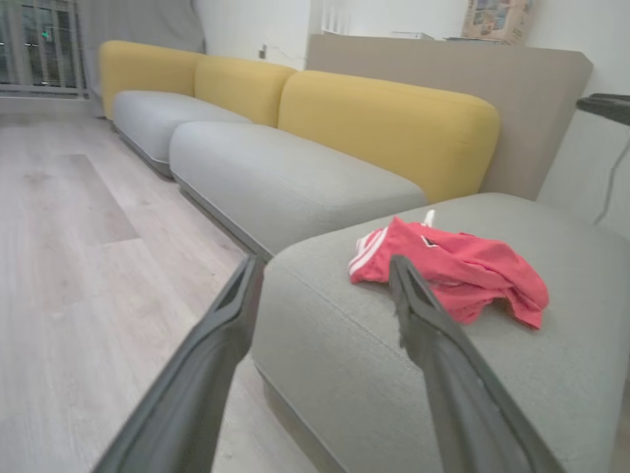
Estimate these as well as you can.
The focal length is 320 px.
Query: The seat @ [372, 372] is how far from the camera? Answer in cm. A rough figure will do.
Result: 42
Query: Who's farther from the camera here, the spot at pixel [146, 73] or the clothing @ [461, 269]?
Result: spot at pixel [146, 73]
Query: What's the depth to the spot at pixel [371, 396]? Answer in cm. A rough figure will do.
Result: 42
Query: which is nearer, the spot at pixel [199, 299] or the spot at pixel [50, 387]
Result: spot at pixel [50, 387]
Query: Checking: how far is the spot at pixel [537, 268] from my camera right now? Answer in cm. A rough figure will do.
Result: 62
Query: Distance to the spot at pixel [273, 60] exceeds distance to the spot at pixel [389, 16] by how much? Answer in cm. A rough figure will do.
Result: 51
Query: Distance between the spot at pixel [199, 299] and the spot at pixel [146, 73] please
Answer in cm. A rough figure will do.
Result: 227
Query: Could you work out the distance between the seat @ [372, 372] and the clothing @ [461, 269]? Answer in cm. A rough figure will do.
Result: 18
